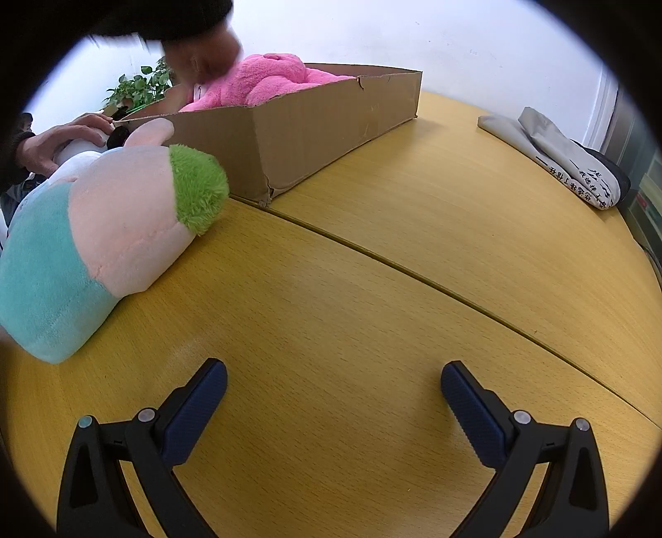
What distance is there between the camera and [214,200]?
0.139 meters

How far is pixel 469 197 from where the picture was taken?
203 mm

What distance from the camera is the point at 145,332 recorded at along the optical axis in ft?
0.400

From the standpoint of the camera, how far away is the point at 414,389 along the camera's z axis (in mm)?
108

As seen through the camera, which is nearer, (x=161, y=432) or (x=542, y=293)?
(x=161, y=432)

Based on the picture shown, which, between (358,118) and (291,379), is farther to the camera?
(358,118)

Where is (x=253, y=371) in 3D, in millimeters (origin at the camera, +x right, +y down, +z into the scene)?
(-38, 41, 113)

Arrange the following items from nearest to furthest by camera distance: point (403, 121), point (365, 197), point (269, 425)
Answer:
point (269, 425) < point (365, 197) < point (403, 121)

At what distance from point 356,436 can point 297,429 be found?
26 millimetres

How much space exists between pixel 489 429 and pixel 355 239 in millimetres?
134

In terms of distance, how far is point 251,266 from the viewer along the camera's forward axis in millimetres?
152

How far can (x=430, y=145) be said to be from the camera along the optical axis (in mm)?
275

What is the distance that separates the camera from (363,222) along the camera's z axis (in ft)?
0.576

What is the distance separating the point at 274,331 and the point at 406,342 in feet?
0.221

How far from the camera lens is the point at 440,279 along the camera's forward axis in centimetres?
14.6

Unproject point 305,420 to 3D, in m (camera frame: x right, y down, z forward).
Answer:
(-0.012, 0.059, 0.100)

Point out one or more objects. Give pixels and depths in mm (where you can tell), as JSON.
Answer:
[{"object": "folded cloth", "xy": [555, 162]}, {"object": "pastel plush", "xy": [104, 232]}, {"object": "pink plush", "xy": [265, 83], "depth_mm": 256}]

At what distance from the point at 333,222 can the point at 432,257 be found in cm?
7.2
